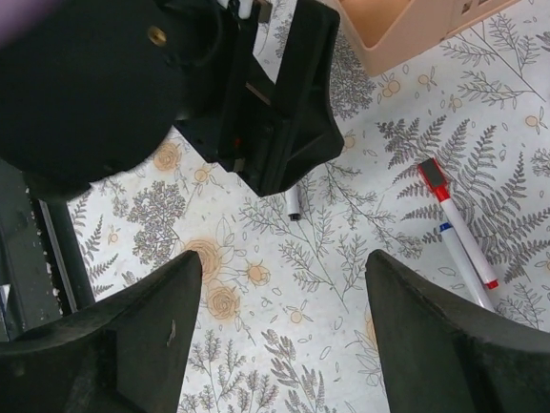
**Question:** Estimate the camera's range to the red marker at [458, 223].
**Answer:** Roughly 30.1 cm from the viewpoint.

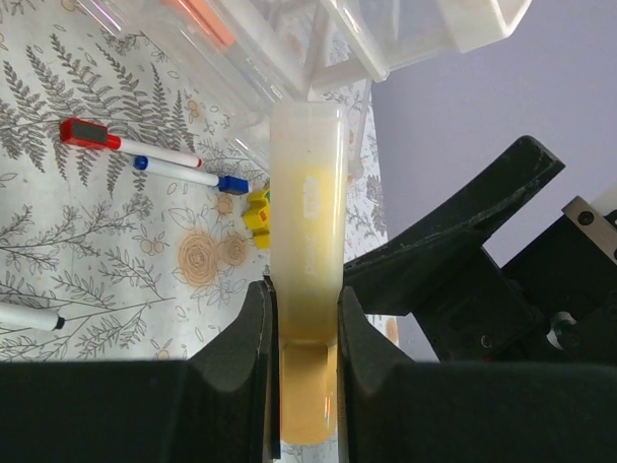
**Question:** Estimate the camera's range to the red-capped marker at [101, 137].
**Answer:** Roughly 27.1 cm from the viewpoint.

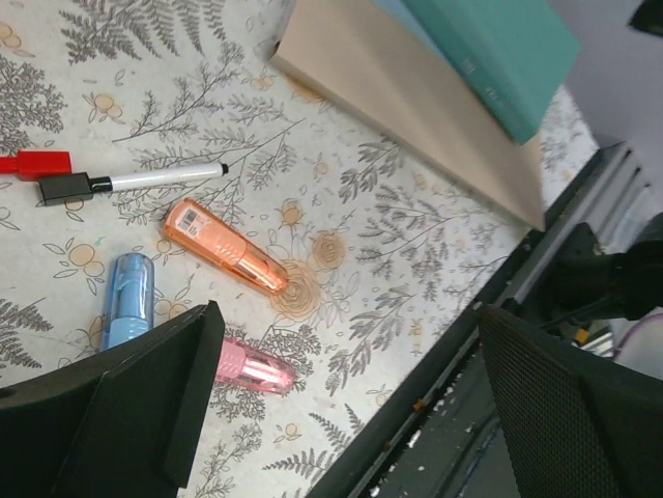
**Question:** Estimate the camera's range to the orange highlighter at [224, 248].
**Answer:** Roughly 27.8 cm from the viewpoint.

